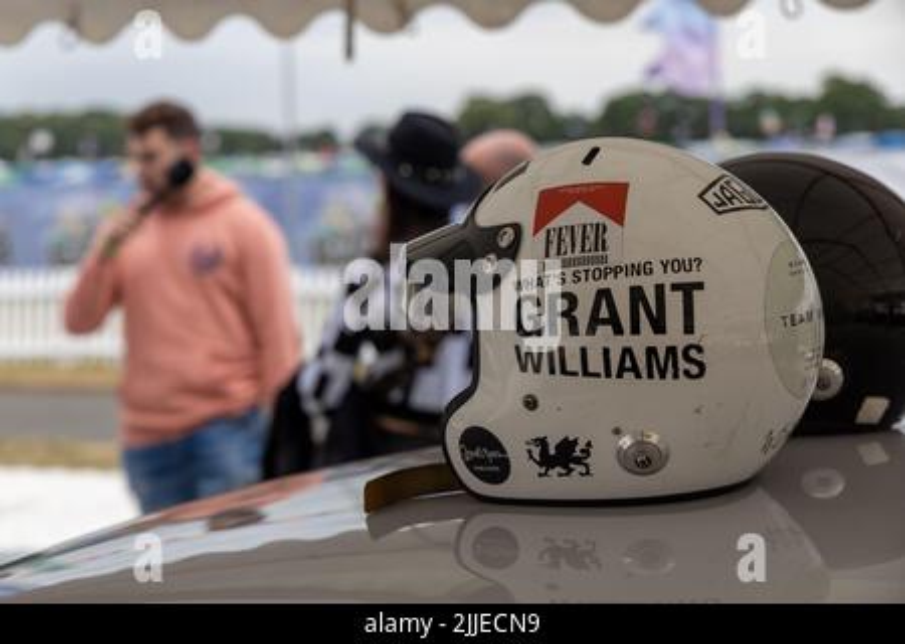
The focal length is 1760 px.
**Please tell me the depth of the person in black cap seen at x=395, y=355 as seen from the camera.**
Approximately 3.98 m.

**Could you estimate how far the man in pink hoodie is from the camera?**
Approximately 4.78 m.

